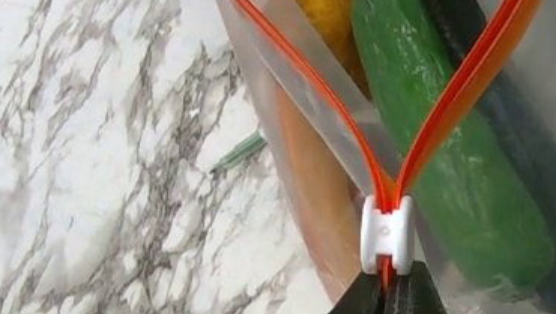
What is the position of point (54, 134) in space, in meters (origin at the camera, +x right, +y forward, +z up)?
(-0.171, 0.569, 0.017)

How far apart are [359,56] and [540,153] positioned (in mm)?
63

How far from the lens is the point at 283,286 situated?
1.294 feet

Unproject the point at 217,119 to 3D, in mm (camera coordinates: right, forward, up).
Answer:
(-39, 472, 25)

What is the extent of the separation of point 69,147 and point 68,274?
0.103 meters

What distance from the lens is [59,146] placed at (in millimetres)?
560

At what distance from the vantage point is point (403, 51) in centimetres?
17.8

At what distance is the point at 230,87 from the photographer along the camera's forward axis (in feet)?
1.557

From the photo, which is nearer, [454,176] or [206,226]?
[454,176]

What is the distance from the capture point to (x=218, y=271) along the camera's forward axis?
426 millimetres

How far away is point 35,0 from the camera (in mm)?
651

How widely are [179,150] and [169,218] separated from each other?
49mm

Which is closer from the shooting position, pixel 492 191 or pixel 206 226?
pixel 492 191

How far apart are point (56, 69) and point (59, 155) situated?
3.27 inches

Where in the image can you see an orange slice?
(310, 164)

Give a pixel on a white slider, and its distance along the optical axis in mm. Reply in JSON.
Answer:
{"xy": [386, 236], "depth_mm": 126}

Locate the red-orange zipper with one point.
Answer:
(487, 36)

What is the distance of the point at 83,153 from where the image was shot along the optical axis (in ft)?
1.770

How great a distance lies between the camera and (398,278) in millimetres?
128
